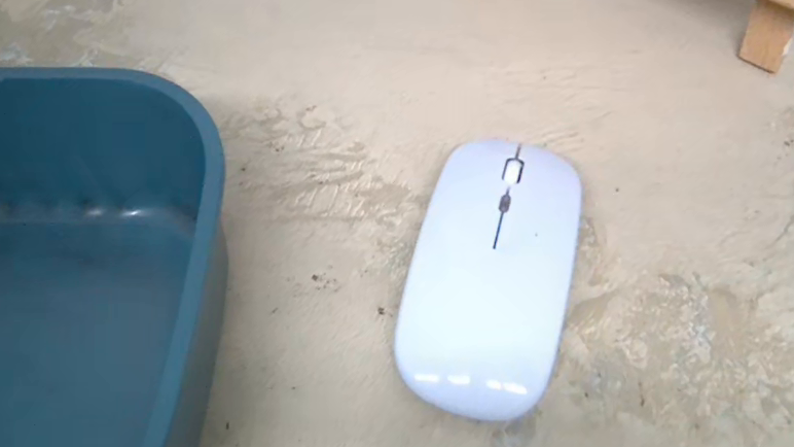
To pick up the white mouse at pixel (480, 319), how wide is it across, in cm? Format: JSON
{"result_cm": 6}
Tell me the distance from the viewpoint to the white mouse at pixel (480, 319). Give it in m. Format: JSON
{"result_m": 0.24}
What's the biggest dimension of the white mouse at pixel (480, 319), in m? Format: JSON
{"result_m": 0.10}
